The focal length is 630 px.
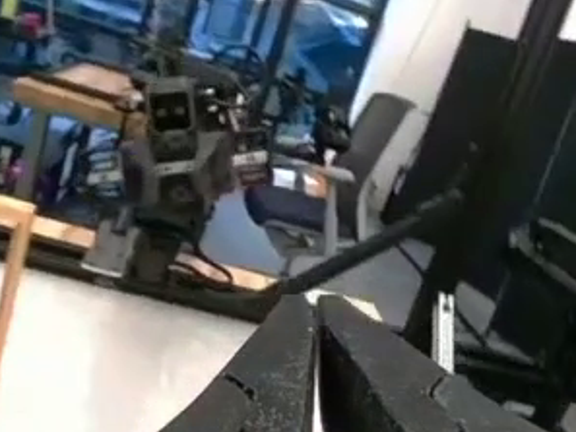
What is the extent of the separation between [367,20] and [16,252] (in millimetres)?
4500

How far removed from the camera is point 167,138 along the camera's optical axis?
59.7 centimetres

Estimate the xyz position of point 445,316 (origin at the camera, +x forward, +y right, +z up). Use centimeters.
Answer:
(80.9, 19.8, -12.8)

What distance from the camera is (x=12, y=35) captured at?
3.84 m

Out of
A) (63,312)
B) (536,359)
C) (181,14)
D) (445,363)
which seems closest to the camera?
(63,312)

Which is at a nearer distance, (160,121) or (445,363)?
(160,121)

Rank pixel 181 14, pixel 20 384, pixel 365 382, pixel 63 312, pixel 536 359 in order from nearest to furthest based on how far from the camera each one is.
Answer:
1. pixel 365 382
2. pixel 20 384
3. pixel 63 312
4. pixel 536 359
5. pixel 181 14

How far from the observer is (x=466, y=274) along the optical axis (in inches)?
34.49

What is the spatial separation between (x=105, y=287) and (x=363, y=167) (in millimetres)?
2068

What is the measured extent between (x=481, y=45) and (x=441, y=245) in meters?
4.18

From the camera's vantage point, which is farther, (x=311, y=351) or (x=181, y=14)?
(x=181, y=14)

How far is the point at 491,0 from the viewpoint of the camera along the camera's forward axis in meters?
4.70

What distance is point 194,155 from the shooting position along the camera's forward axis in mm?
608

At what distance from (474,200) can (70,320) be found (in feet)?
1.70

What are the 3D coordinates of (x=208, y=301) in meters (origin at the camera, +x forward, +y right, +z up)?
(0.790, -0.101, -0.108)

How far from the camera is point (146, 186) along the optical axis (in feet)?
1.94

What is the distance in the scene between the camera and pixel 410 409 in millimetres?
67

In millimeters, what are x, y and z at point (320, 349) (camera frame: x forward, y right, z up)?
(89, 5, -19)

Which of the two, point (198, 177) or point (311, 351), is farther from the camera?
point (198, 177)

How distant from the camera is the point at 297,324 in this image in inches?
3.61

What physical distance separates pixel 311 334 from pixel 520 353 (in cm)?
101.8

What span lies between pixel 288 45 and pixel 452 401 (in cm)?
465.9

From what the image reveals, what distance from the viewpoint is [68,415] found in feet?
1.65
